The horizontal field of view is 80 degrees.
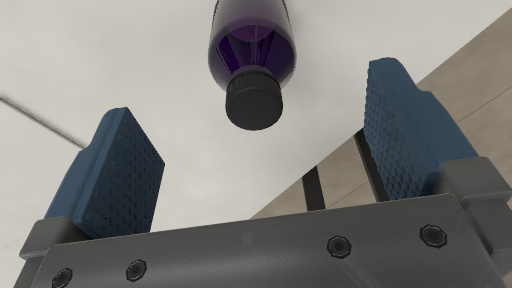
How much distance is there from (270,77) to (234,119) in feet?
0.082

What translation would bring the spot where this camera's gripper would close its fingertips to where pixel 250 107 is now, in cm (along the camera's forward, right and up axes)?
(0.3, -0.1, 0.6)

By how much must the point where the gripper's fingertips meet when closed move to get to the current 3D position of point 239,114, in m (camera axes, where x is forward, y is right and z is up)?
(0.006, -0.006, 0.003)

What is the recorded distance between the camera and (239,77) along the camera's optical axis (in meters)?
0.137

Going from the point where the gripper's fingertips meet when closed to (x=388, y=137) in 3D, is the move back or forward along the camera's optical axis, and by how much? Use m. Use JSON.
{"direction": "back", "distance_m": 0.030}

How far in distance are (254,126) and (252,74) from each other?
0.024 m

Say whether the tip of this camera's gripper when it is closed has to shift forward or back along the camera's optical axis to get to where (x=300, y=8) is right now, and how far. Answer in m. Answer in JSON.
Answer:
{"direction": "forward", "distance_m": 0.067}

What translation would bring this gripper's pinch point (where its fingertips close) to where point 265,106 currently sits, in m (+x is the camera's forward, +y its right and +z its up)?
(0.003, 0.006, 0.006)

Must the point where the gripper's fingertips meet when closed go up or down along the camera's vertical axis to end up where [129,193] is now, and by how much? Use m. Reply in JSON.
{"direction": "down", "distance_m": 0.029}

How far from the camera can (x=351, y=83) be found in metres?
0.242

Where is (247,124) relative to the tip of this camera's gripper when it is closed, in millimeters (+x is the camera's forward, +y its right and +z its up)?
(11, -2, -1)

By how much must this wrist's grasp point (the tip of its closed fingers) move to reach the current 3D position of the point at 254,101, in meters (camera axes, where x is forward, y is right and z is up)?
(0.001, 0.001, 0.008)

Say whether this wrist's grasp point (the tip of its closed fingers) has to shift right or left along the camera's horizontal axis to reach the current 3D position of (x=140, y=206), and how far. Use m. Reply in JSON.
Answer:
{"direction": "left", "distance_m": 0.044}

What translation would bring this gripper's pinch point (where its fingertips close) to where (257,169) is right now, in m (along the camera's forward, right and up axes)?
(0.188, 0.003, -0.037)

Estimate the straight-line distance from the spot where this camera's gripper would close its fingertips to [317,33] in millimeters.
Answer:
113

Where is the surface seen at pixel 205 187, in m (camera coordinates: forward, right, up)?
(0.339, -0.056, -0.049)

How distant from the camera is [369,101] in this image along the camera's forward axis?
117 mm

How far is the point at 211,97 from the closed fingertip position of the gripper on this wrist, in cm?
12.5

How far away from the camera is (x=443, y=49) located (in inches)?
8.77

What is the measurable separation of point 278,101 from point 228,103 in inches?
0.86
